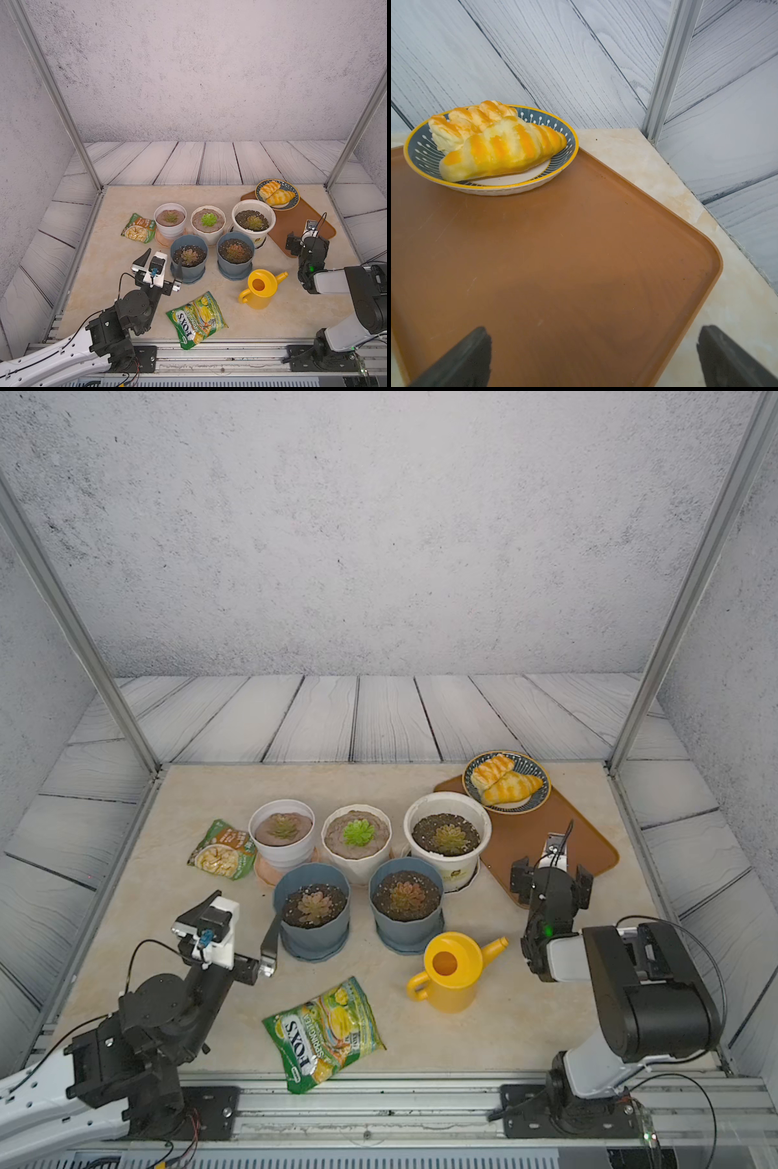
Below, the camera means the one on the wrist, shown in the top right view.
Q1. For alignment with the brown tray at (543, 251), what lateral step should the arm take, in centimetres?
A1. 5 left

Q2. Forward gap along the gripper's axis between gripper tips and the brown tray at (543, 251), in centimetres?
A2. 11

